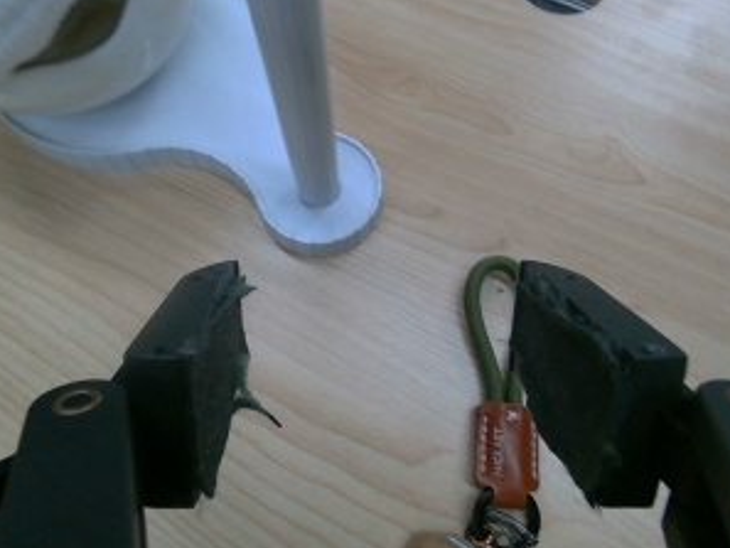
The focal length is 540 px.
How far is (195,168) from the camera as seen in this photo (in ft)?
0.859

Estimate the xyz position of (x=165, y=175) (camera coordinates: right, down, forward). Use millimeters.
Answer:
(-99, -49, 260)

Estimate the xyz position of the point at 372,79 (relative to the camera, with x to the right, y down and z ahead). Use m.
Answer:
(0.003, -0.102, 0.280)

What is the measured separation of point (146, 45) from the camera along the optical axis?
0.723 ft

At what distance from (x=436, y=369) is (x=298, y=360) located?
0.196 ft

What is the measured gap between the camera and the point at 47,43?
17.8 cm

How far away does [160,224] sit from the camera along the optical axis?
0.828 feet

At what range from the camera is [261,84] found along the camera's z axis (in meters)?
0.261

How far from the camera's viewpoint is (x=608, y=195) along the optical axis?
261 millimetres

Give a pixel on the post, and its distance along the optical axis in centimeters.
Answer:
[293, 89], 17.0 centimeters

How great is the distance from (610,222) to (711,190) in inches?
2.10

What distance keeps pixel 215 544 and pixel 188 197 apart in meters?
0.155

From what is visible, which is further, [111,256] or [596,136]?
[596,136]

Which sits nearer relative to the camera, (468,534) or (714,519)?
(714,519)

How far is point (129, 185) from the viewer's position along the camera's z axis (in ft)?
0.848

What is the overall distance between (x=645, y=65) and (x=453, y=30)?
0.101 m

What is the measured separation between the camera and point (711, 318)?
9.55 inches

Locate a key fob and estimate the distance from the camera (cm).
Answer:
[500,433], 21.4 cm

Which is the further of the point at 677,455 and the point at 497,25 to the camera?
the point at 497,25
